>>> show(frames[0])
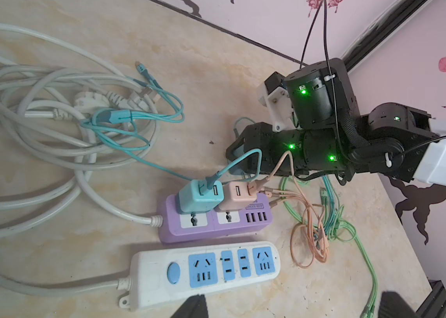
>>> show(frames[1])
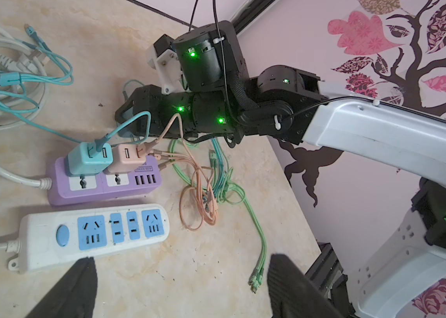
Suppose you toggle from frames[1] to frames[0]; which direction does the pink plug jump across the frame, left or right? Right.
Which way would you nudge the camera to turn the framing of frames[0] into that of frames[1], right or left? Right.
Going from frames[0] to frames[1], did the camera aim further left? No.
